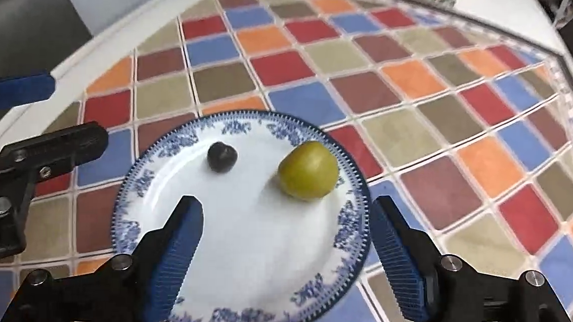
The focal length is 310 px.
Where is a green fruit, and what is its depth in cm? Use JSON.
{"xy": [307, 171], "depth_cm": 23.2}
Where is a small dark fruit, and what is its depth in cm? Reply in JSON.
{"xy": [223, 157], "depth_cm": 26.7}
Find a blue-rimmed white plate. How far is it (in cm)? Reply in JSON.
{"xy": [274, 258], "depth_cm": 22.1}
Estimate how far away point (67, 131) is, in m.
0.109
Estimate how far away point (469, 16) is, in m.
0.529
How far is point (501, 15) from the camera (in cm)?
55.9
